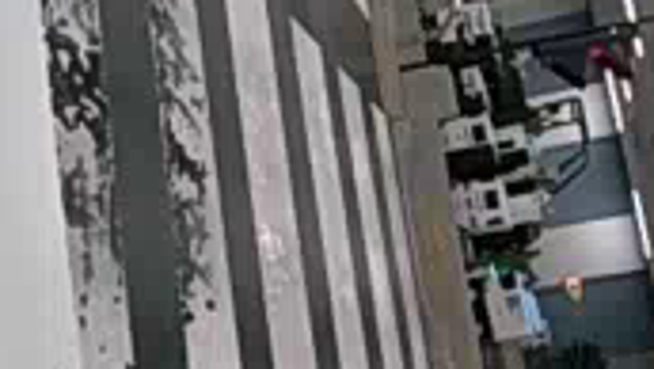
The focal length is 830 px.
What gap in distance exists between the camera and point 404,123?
23.241 feet

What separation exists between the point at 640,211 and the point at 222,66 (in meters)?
12.604

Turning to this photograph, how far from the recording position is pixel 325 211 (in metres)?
4.343

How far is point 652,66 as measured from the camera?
10244 millimetres

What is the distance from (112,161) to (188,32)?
873 mm

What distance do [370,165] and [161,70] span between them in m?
3.085

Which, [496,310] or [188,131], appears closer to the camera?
[188,131]

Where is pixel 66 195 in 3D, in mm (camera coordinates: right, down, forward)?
(-649, 29, 2039)

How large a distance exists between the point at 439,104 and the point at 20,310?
659.6cm

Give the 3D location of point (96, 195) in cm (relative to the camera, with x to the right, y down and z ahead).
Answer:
(-61.1, 3.1, 217.7)

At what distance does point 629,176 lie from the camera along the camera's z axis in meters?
14.984

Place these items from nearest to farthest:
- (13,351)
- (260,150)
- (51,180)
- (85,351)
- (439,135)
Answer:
(13,351) → (51,180) → (85,351) → (260,150) → (439,135)

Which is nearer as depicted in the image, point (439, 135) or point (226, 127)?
point (226, 127)

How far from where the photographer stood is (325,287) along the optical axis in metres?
4.076

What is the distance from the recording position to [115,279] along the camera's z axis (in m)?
2.193

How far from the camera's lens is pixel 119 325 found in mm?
2163

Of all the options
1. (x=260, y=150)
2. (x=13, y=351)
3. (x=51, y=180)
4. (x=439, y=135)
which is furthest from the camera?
(x=439, y=135)

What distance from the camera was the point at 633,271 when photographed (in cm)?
1479.8

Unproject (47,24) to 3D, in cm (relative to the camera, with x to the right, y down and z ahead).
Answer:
(-71.7, -41.0, 210.1)

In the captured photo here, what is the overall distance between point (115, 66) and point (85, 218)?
550mm

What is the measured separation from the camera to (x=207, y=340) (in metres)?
2.660

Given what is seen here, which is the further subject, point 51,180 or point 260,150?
point 260,150

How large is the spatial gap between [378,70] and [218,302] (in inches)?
165.26
